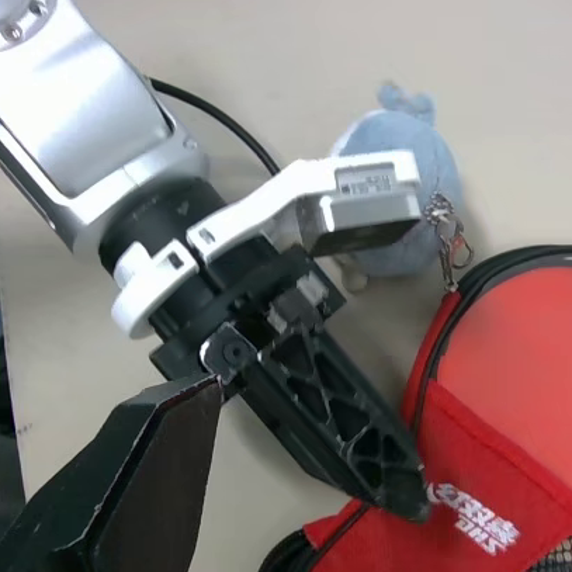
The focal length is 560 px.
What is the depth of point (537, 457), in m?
0.239
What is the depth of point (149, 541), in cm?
6.9
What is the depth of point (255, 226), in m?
0.176
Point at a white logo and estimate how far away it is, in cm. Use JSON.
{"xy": [467, 515], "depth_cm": 20.9}
